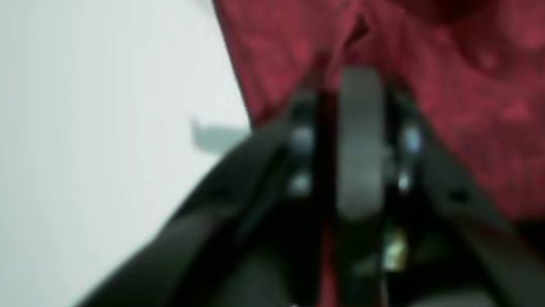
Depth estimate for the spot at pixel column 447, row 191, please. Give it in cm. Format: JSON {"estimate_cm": 8.5}
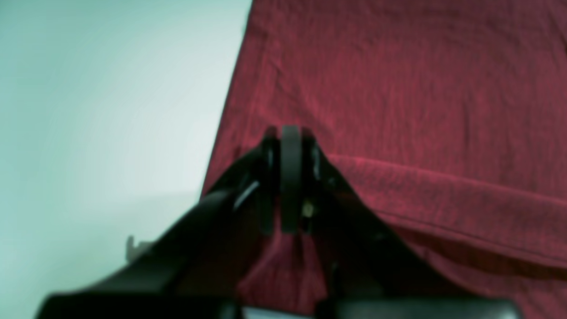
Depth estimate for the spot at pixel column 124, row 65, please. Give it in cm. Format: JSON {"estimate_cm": 21.9}
